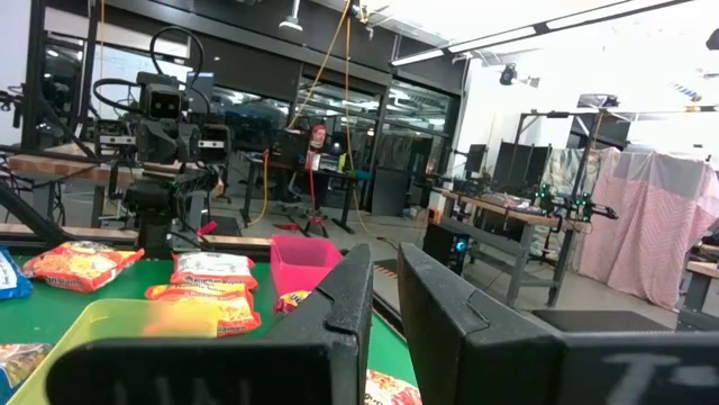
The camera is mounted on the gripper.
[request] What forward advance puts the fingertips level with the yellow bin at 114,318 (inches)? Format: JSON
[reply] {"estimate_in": 7.8}
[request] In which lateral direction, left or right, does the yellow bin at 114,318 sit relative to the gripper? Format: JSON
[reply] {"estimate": "left"}
